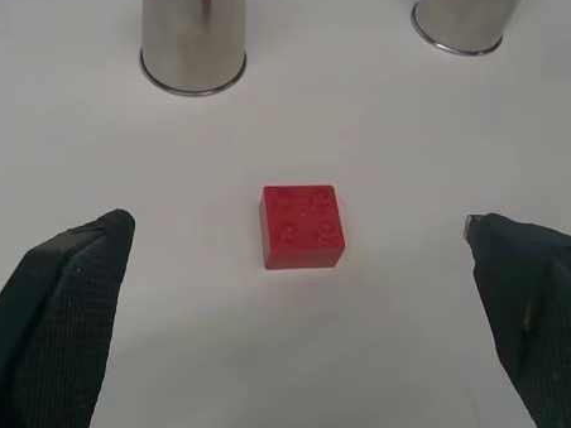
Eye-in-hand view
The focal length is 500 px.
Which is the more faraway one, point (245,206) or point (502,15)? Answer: Point (502,15).
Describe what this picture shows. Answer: A red toy brick with four studs sits on a white surface between two dark gripper fingers, with two shiny metal cylindrical objects at the top of the view.
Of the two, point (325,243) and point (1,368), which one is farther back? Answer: Point (325,243).
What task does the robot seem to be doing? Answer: Probably picking up a brick
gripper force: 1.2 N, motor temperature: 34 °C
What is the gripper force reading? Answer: The gripper force reading is 1.2 N.
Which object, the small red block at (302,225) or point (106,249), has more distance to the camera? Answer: The small red block at (302,225).
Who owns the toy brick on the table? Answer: I can't tell from the photo who owns it.
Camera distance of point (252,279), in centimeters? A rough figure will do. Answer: 21 cm.
